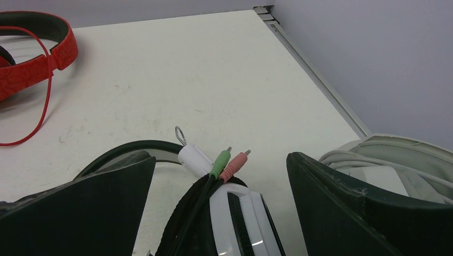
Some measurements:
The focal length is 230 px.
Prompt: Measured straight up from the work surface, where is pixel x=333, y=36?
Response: About 3.4 cm

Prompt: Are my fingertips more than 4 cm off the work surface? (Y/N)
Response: Y

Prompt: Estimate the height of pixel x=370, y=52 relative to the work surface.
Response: About 5.2 cm

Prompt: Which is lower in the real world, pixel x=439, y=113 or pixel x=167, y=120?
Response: Pixel x=167, y=120

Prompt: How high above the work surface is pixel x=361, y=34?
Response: About 6.3 cm

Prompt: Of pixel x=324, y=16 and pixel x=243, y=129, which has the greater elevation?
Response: Pixel x=324, y=16

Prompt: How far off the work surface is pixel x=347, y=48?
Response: About 3.5 cm

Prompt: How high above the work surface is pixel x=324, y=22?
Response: About 4.2 cm

